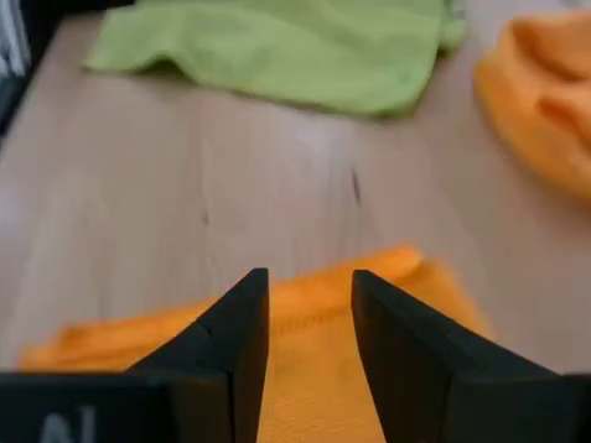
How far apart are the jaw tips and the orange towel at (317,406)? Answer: About 0.073m from the orange towel at (317,406).
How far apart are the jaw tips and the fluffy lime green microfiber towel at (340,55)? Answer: About 0.269m from the fluffy lime green microfiber towel at (340,55).
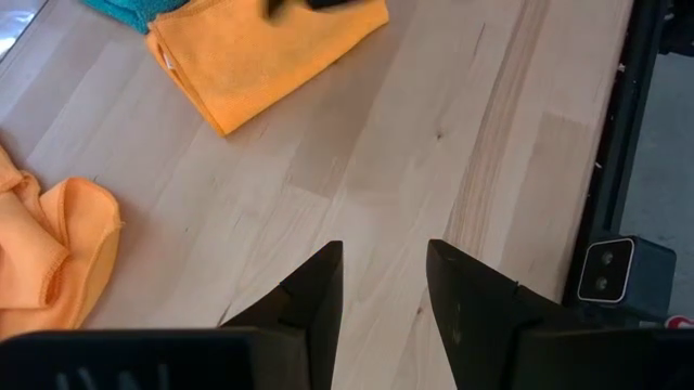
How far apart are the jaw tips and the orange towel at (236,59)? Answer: About 0.268m from the orange towel at (236,59).
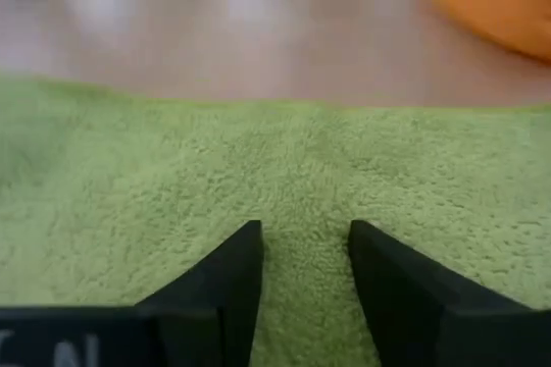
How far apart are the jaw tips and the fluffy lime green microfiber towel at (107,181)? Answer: About 0.081m from the fluffy lime green microfiber towel at (107,181).
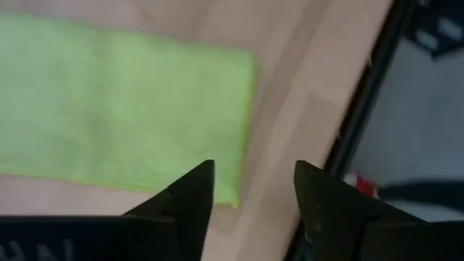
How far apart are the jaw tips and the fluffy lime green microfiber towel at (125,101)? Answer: About 0.184m from the fluffy lime green microfiber towel at (125,101).
